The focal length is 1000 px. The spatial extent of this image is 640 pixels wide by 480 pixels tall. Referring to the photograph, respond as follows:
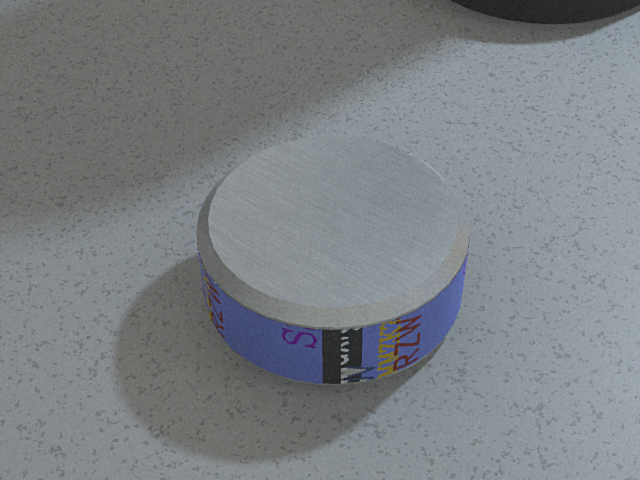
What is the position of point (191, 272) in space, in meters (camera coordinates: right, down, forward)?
(-0.044, 0.011, 0.341)

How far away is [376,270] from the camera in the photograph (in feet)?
0.96

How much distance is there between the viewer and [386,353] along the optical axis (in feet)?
0.97

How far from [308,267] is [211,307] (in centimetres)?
3.8

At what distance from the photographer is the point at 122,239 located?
0.35 meters

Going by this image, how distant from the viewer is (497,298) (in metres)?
0.33

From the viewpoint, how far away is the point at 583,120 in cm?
39.8

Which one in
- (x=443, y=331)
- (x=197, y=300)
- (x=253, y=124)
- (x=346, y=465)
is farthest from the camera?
(x=253, y=124)

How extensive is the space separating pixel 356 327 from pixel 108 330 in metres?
0.09

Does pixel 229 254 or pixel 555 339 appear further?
pixel 555 339

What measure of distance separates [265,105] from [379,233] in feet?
0.40

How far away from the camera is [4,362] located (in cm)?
31.4

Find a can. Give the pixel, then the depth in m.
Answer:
(333, 259), 0.296 m

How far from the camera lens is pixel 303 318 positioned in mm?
283

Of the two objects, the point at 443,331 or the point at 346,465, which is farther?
the point at 443,331

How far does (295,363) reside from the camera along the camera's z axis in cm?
29.6

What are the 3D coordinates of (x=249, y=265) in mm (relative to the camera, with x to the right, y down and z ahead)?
(-21, 7, 294)

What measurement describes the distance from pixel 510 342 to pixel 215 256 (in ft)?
0.32
